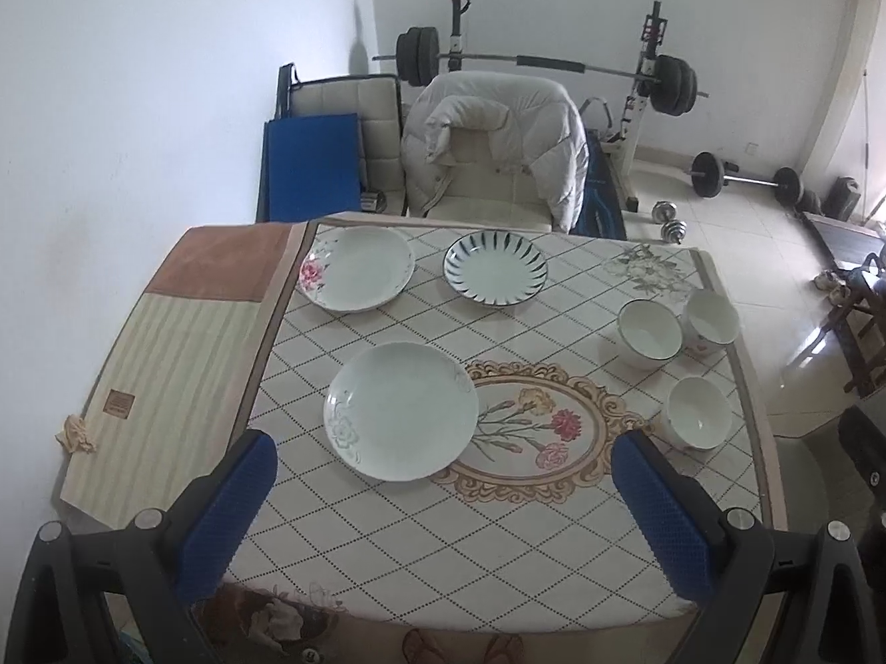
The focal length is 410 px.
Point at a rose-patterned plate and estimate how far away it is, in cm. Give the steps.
Location: (352, 270)
Edges: (299, 269), (413, 269)
Size in pixels = 413 - 299 = 114 px
Physical size ≈ 21.1 cm
Depth = focal length * physical size / size in pixels = 410 * 21.1 / 114 = 75.9 cm
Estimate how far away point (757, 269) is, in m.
1.689
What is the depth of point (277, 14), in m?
0.980
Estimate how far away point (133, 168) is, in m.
0.618
